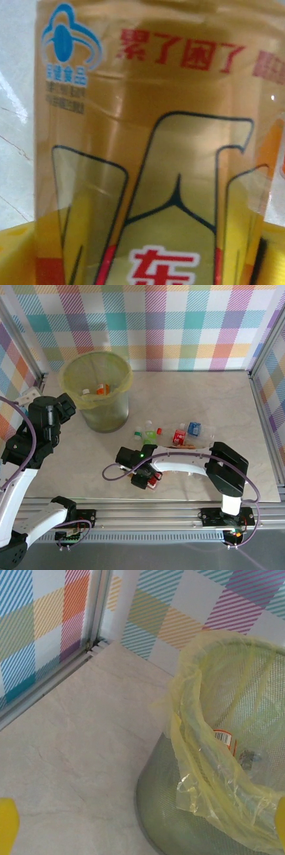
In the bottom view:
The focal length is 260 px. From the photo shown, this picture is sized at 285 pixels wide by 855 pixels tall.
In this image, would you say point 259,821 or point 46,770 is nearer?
point 259,821

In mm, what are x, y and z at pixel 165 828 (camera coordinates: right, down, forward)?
(32, 158, 347)

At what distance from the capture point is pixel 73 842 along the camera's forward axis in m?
0.39

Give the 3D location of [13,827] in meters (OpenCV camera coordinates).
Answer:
(-0.046, 0.041, 0.091)

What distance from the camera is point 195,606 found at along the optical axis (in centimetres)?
54.7

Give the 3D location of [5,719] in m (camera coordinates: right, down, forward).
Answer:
(-0.265, 0.013, 0.496)

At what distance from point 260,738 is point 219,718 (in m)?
0.08

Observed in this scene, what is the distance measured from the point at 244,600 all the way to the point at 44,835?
1.776 feet

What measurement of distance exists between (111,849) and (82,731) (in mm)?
218

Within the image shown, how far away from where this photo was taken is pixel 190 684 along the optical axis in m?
0.24

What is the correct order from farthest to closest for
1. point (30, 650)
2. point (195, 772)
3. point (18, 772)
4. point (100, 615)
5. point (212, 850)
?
point (100, 615) > point (30, 650) > point (18, 772) > point (212, 850) > point (195, 772)

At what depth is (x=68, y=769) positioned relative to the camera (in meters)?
0.45

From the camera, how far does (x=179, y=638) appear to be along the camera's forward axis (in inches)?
24.05

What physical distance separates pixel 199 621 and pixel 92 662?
26.8 cm

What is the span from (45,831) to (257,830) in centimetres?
31.5

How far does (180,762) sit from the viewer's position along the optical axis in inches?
9.13

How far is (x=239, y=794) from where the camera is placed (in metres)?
0.19

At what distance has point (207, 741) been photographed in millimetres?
210

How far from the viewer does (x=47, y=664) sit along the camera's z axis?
60.7 centimetres

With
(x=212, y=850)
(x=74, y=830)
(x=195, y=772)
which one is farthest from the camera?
(x=74, y=830)

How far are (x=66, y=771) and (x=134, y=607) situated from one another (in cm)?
40.6

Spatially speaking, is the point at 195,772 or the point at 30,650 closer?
the point at 195,772

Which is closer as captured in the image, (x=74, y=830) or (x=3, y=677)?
(x=74, y=830)
